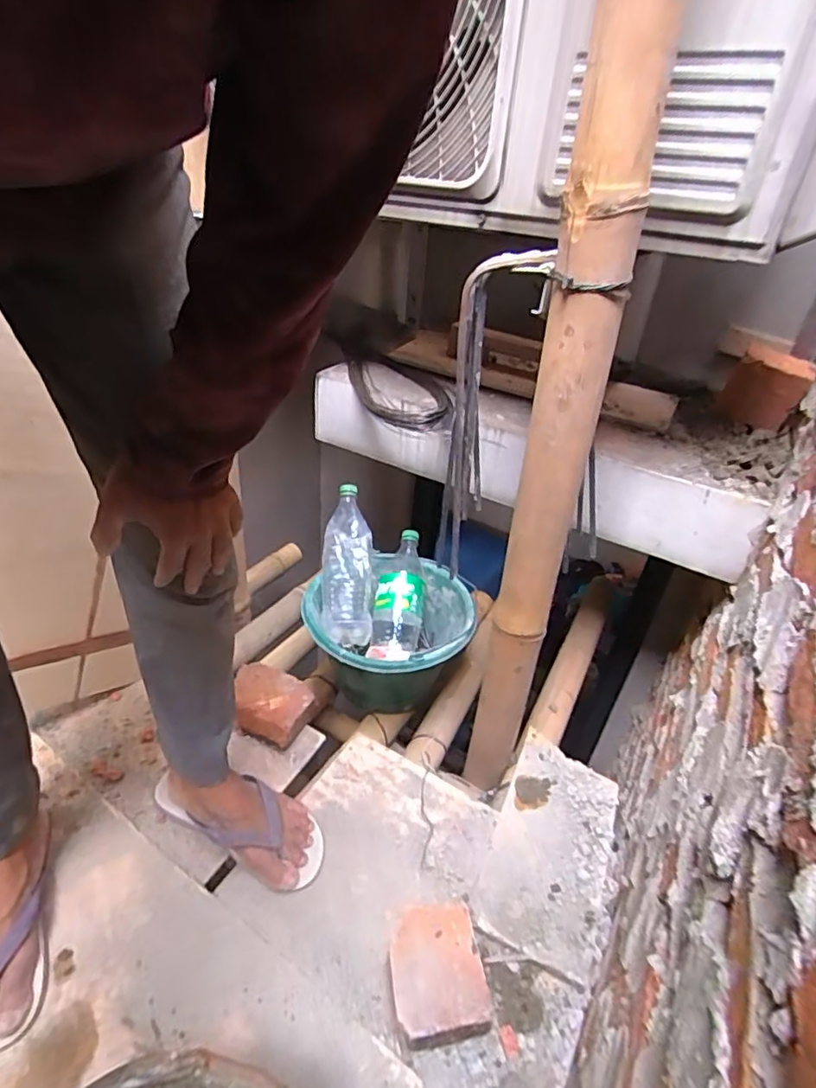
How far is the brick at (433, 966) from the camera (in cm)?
61.1
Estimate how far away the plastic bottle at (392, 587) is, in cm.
95.3
